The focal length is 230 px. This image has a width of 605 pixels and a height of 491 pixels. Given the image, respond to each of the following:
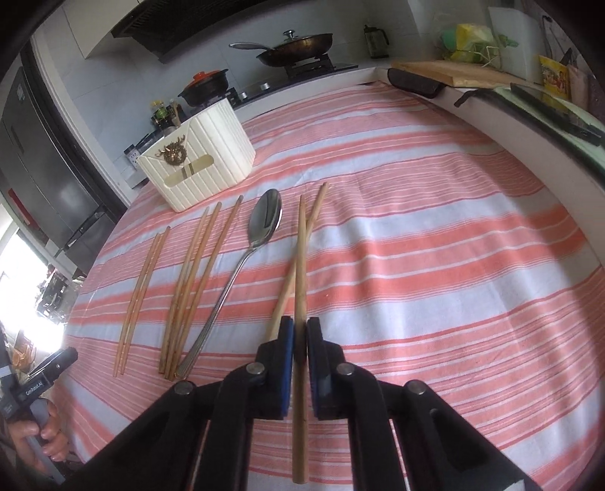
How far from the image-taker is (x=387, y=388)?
67mm

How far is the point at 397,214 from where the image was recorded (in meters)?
0.184

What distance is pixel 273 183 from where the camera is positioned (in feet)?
0.949

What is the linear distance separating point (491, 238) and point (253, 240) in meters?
0.214

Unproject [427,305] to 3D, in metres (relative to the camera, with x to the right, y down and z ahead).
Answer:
(0.082, 0.028, 0.130)

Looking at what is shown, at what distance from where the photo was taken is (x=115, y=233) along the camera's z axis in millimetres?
491

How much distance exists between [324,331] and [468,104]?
1.122ft

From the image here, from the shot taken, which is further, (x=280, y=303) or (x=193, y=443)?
(x=280, y=303)

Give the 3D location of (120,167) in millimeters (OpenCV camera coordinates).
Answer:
(-765, -401, 721)

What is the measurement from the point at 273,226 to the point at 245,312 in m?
0.087

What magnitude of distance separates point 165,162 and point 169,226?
108mm

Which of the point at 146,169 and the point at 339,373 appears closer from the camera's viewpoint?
the point at 339,373

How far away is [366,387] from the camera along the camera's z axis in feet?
0.208

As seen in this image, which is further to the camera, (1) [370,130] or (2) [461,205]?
(1) [370,130]

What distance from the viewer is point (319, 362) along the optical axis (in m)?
0.079

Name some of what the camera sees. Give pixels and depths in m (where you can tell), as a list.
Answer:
- cream utensil holder (197,166): 0.302 m
- metal spoon (265,217): 0.222 m
- cutting board (453,71)

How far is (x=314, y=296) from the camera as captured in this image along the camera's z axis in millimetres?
166

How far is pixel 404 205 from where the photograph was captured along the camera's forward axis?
188 mm
